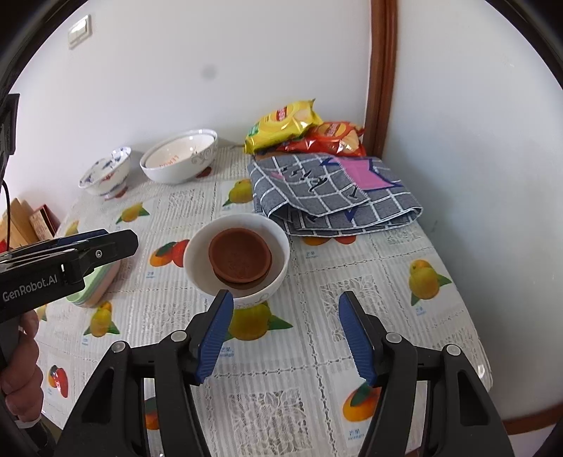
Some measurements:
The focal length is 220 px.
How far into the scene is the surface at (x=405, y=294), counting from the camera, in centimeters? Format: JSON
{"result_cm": 25.2}
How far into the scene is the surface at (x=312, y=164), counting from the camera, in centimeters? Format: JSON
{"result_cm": 37.1}
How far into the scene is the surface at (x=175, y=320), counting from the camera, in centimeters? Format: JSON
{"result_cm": 23.8}
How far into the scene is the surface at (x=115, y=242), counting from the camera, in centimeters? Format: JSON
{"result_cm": 10.8}
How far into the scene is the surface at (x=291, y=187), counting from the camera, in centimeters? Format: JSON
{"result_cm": 34.5}
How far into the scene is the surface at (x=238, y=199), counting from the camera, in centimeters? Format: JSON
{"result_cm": 38.7}
